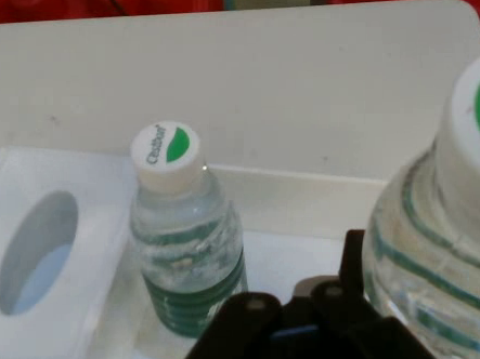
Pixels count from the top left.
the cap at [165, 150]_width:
1.2 inches
